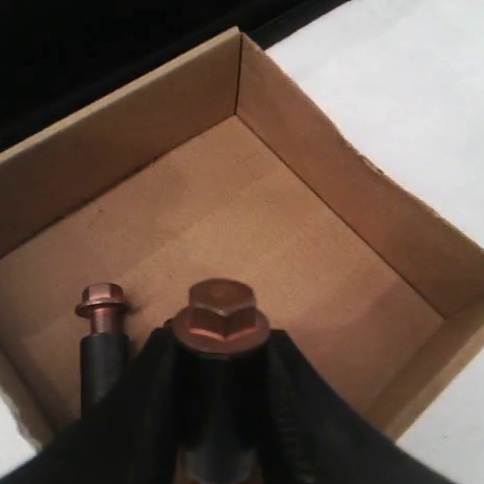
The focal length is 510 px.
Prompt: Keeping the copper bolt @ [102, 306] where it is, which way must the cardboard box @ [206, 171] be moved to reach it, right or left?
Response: left

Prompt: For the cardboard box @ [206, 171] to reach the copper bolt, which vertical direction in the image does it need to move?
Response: down

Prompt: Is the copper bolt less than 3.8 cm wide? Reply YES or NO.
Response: YES

